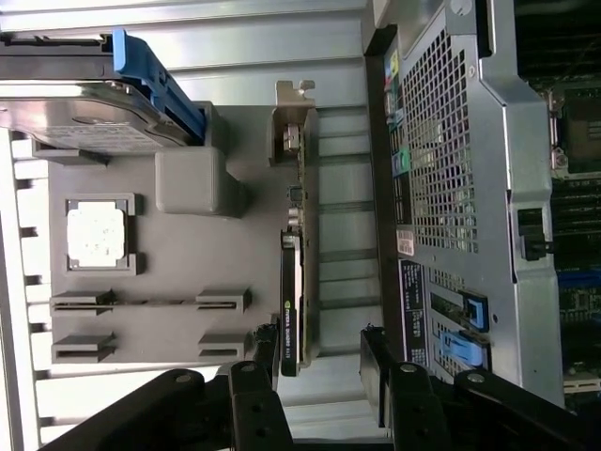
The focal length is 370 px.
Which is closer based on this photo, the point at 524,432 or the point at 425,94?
the point at 524,432

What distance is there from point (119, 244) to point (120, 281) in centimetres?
3.4

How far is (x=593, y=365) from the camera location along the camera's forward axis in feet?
0.960

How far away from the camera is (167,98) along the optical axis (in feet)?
0.610

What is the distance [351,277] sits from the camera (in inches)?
12.12

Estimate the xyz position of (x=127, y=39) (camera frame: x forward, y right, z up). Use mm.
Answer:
(140, -66, 73)

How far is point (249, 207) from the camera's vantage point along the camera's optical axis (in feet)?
0.984

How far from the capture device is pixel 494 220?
150mm

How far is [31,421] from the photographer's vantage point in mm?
309

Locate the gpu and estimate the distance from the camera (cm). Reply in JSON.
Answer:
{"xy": [292, 301], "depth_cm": 22.7}

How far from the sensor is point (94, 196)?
28.6cm

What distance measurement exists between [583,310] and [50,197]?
1.438 feet

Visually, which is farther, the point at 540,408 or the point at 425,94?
the point at 425,94

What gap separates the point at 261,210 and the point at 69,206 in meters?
0.149

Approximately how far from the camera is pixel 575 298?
29.2 cm

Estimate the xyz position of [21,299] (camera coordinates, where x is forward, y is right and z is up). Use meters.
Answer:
(0.305, -0.232, -0.058)

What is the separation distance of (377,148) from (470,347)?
0.550ft

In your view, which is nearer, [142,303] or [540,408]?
[540,408]
